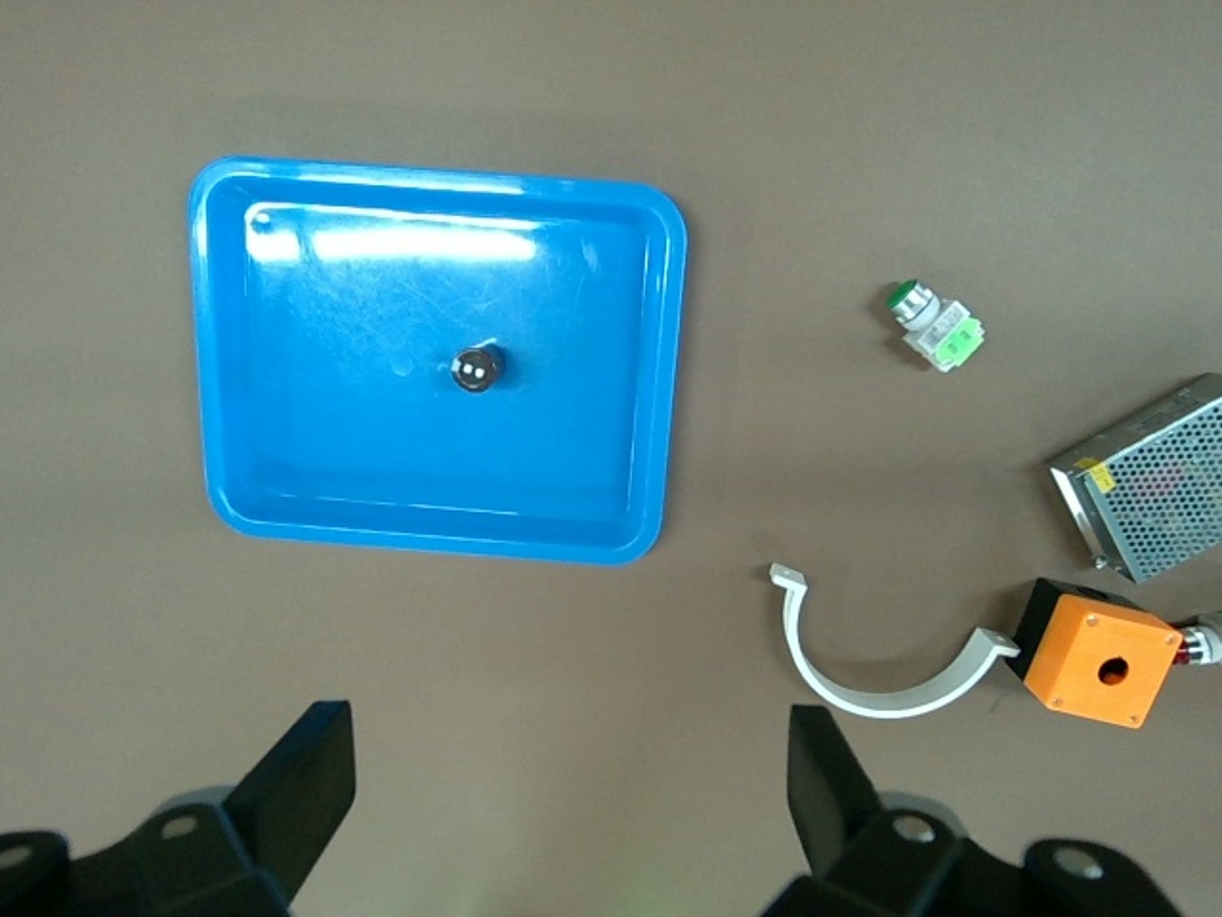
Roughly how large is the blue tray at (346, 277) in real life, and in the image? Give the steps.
Physical size ≈ 33.1 cm
Edge pixels: (199, 345), (673, 377)
Apparent size = √((673 - 199)² + (377 - 345)²) = 475 px
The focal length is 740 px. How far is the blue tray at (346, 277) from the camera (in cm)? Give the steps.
Depth = focal length × physical size / apparent size = 740 × 33.1 / 475 = 51.6 cm
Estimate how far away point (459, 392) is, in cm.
54.1
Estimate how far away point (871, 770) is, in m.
0.610
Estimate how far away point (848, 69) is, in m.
0.480
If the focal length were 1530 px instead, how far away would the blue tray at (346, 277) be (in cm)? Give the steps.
Depth = focal length × physical size / apparent size = 1530 × 33.1 / 475 = 106.6 cm
